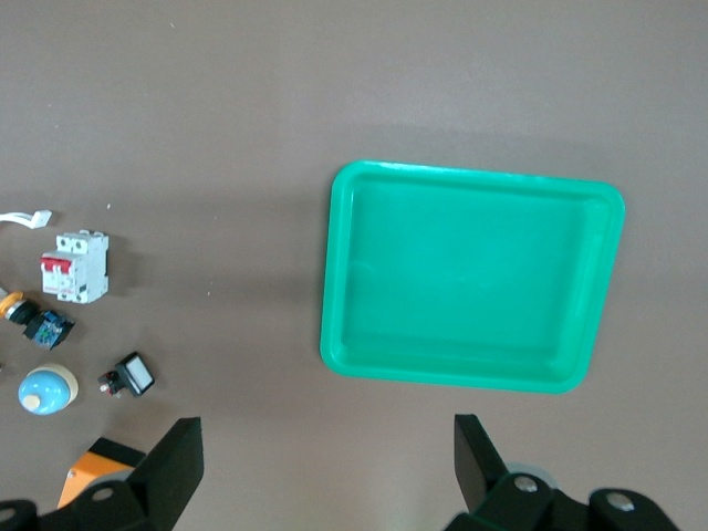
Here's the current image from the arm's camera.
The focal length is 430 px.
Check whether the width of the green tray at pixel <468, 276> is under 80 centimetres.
Yes
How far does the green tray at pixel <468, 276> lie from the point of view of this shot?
53 centimetres
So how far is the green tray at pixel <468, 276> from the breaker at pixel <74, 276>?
45 centimetres
